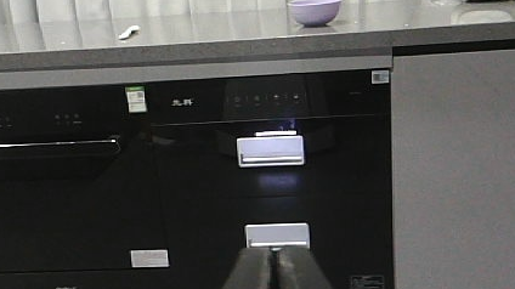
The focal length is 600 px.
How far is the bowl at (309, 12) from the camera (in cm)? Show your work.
Physical size ~ 11.0 cm
Edge pixels: (290, 12), (337, 12)
Apparent size = 337 - 290 = 47 px
Distance = focal length * physical size / apparent size = 600 * 11.0 / 47 = 140.4 cm
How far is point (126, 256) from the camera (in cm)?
159.2
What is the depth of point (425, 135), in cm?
141.2
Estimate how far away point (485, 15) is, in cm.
140.9
